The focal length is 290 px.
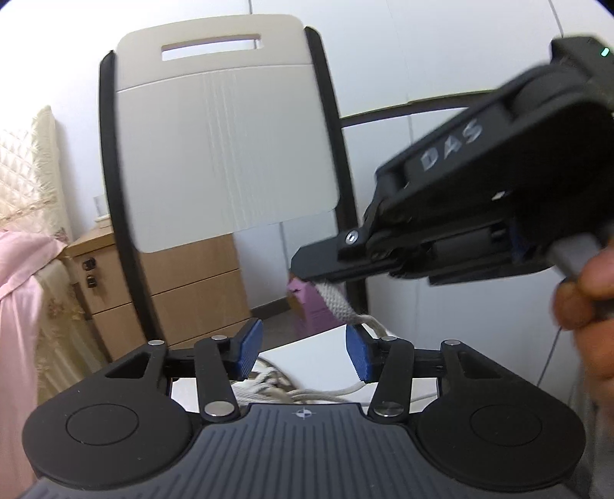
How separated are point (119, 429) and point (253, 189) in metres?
0.352

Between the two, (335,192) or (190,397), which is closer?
(190,397)

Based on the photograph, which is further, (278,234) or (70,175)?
(278,234)

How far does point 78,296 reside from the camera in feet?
2.284

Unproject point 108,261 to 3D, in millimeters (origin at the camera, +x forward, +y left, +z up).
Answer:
(537, 434, -11)

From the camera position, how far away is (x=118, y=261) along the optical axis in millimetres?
549

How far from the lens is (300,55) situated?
35.7 cm

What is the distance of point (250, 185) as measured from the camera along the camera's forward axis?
36.7cm

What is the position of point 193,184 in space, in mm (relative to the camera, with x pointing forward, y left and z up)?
(342, 141, 93)

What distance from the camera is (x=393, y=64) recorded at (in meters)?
0.485

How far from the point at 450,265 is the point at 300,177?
0.300 meters

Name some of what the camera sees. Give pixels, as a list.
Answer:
- grey-white lace [338,303]

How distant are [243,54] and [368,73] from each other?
35.0cm

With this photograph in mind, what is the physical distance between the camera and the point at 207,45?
321 mm

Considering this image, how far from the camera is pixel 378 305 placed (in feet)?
2.599

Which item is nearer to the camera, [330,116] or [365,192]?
[330,116]

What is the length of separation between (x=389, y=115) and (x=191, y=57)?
423 millimetres

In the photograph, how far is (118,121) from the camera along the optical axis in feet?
0.957
